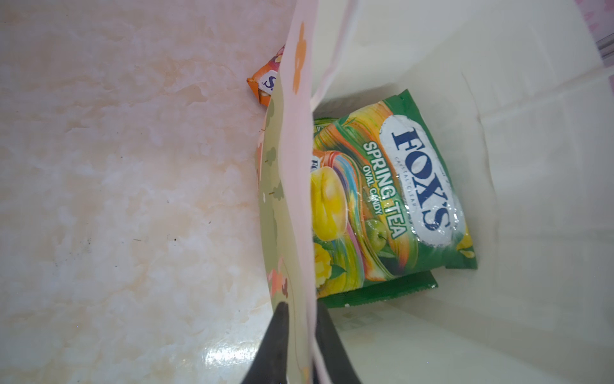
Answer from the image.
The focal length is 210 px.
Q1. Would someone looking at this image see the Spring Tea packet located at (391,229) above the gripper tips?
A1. yes

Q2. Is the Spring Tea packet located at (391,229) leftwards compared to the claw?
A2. no

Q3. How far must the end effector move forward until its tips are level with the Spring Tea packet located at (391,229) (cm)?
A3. ~6.2 centimeters

